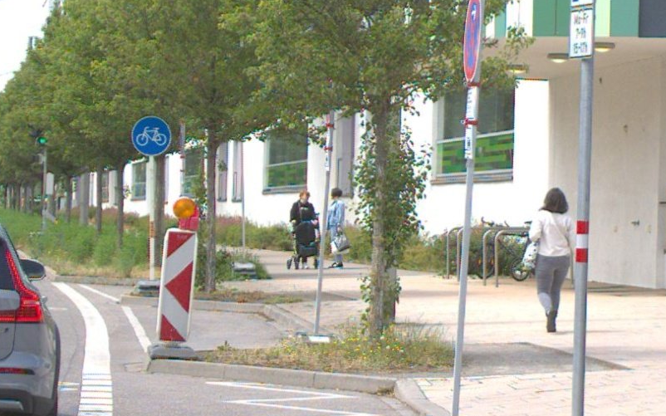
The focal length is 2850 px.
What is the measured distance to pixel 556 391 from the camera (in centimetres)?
2291

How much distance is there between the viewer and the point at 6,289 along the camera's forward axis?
691 inches

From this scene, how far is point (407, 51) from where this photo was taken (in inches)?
1012

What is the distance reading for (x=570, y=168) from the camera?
171ft

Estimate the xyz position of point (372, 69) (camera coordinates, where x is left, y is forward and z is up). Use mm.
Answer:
(-357, 25643, 1239)

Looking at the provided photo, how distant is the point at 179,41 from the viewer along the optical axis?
4129cm

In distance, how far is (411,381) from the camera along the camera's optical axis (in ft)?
78.3

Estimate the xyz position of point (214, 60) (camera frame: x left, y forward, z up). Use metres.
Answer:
(1.73, 41.58, 2.14)

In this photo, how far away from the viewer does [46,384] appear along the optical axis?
51.8 ft

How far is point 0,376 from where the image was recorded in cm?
1575

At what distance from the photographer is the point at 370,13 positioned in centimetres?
2594
